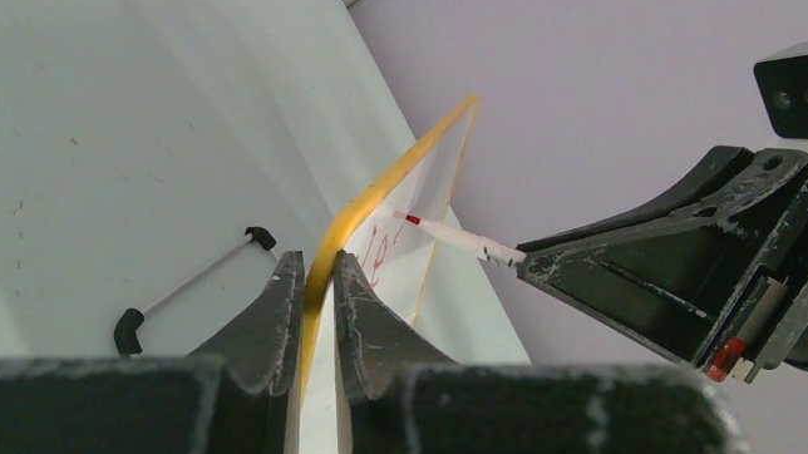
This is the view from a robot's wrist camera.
Centering the tool tip on the marker near (x=503, y=256) calls for a sideways translation of 0.082 m to the right.
Looking through the camera, the marker near (x=503, y=256) is about 0.248 m away.
